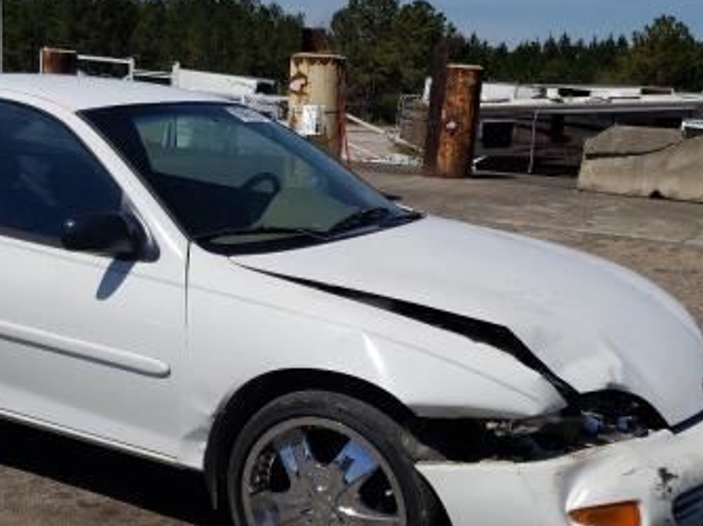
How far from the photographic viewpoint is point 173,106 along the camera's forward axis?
4.42m

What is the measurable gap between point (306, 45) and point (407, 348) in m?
15.3

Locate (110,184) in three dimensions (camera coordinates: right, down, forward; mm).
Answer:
(-841, -277, 3801)

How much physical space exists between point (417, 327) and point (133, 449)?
43.7 inches

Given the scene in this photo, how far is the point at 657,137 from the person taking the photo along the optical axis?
15.3m

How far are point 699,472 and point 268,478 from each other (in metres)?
1.28

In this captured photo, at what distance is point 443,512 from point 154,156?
1.68 meters

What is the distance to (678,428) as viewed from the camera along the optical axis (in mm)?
3460

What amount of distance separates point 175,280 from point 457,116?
44.8 ft

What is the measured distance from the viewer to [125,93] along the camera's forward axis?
4351 mm

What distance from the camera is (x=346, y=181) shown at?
4.68 meters

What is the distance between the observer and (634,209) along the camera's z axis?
13.7 m

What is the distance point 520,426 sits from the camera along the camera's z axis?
10.3 feet

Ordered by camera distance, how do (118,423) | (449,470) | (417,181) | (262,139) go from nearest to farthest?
(449,470) → (118,423) → (262,139) → (417,181)

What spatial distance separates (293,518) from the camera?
3365mm

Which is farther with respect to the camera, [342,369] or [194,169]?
[194,169]

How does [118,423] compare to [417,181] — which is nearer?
[118,423]

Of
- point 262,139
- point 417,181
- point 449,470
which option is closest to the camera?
point 449,470

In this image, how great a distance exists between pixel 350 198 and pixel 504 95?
1723 inches

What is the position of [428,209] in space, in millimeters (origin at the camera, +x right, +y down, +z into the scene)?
(870, -610, 12878)

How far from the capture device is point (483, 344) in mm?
3247

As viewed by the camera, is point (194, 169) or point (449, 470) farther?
point (194, 169)

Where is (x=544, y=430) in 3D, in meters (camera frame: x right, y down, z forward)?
(0.55, 0.48, 3.20)
